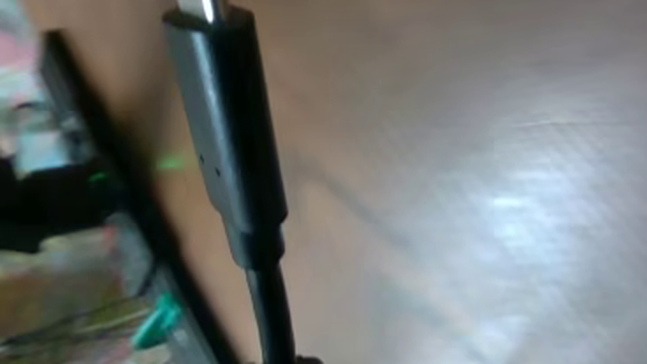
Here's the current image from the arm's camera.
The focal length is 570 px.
**Find the depth of the spot at pixel [412, 210]. Give it in meters. Round it. Answer in JSON.**
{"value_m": 0.29}

**Compute the depth of the spot at pixel [421, 262] in camera coordinates. Give it in meters. Round it. Answer in JSON.**
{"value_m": 0.29}

**What depth would a depth sensor at the camera report for the spot at pixel [298, 183]? Give it in meters. Round it. Answer in JSON.**
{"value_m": 0.35}

**Find the depth of the spot at pixel [329, 187]. Give it in meters. Round it. Answer in JSON.**
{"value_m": 0.33}

**Figure out whether the spot at pixel [531, 94] or the spot at pixel [415, 280] is nearer the camera. Answer in JSON.**
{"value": "spot at pixel [531, 94]"}

**Not the pixel distance, the real one: how far is the spot at pixel [421, 262] from the spot at pixel [630, 134]? Give it in meters. Round it. Answer in JSON.**
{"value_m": 0.11}

**What distance is the spot at pixel [630, 134] from the camera at? Give it in meters. Round it. Answer in JSON.**
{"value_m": 0.22}

